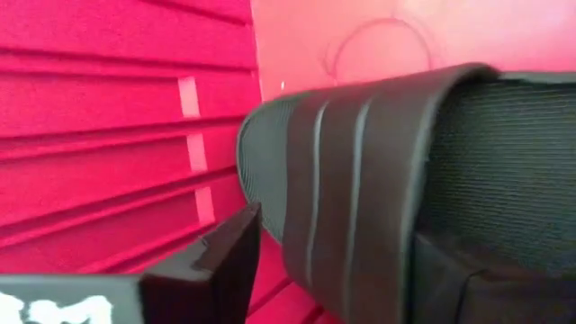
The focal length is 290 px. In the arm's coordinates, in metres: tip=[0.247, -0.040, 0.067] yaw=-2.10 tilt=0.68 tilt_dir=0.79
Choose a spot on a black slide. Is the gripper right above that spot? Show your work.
Black slide: pixel (361, 180)
Spot straight below the gripper: (323, 211)
Offset right in the picture: about 0.017 m
Offset up in the picture: about 0.016 m
Picture right, in the arm's axes = (cos(yaw), sin(yaw)) = (cos(-2.10), sin(-2.10)) = (-0.505, -0.863)
Picture up, in the arm's axes = (-sin(yaw), cos(yaw)) = (0.863, -0.505)
Move = offset right * picture right + offset up * picture up = 0.017 * (-0.505, -0.863) + 0.016 * (0.863, -0.505) = (0.005, -0.023) m
Target = tip + move = (0.247, -0.040) + (0.005, -0.023) = (0.252, -0.063) m
Distance to move = sqrt(0.005^2 + (-0.023)^2) = 0.024 m
Lined up (within 0.02 m)? 0.024 >= 0.02, so no
